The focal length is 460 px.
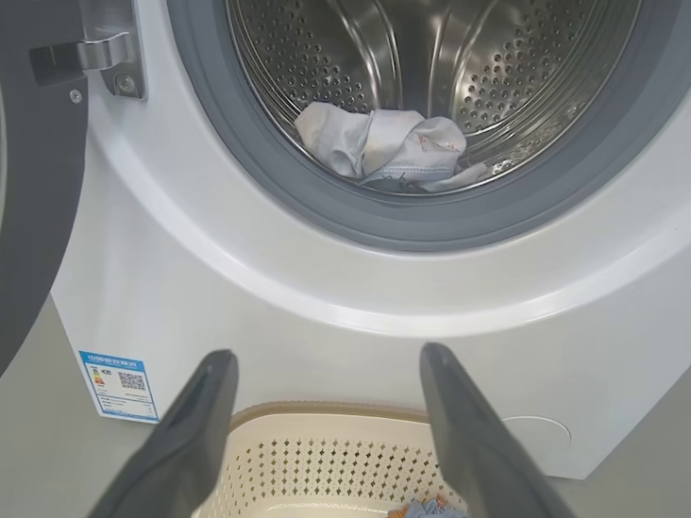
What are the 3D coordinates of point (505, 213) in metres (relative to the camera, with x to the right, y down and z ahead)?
(0.113, -0.032, 0.337)

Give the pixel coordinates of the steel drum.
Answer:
(436,32)

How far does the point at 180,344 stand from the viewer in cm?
41.8

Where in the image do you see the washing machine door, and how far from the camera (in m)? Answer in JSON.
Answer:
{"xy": [22, 229], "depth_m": 0.247}

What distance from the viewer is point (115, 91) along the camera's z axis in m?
0.292

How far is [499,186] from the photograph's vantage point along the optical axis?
0.349 m

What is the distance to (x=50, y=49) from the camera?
235 mm

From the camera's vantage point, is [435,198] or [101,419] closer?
[435,198]

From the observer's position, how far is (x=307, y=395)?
0.453m

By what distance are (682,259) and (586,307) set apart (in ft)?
0.235

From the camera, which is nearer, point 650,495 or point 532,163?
point 532,163

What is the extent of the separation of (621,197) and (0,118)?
367 mm

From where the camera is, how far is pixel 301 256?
0.369 m

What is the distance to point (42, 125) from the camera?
0.238m

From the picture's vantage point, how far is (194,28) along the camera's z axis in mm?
270

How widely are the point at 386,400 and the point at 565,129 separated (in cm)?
27.8

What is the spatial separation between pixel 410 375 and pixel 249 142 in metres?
0.244

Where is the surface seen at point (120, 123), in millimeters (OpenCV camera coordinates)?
(-146, -88, 306)
